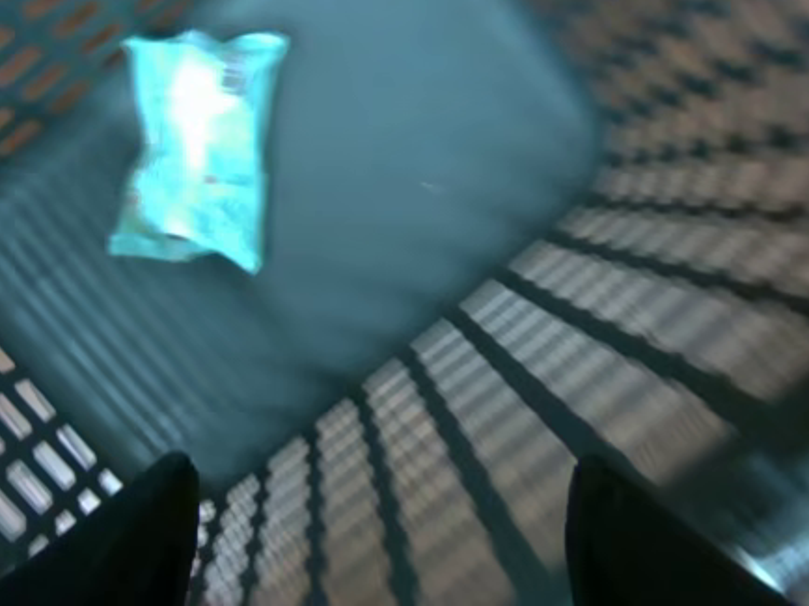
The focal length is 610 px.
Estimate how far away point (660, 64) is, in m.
0.284
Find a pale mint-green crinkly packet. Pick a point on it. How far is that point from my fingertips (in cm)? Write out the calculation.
Where the fingertips would meet: at (368, 487), depth ≈ 9.5 cm
Pale mint-green crinkly packet: at (192, 213), depth ≈ 33.7 cm
Ahead = object depth - fingertip depth = 33.7 - 9.5 = 24.2 cm
Right of the fingertips ≈ -10.0 cm
Down from the fingertips ≈ -6.7 cm
Straight-line distance = sqrt(ahead^2 + right^2 + down^2) = sqrt(24.2^2 + (-10.0)^2 + (-6.7)^2) = 27.0 cm
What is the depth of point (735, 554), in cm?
12.4
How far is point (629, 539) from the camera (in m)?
0.073
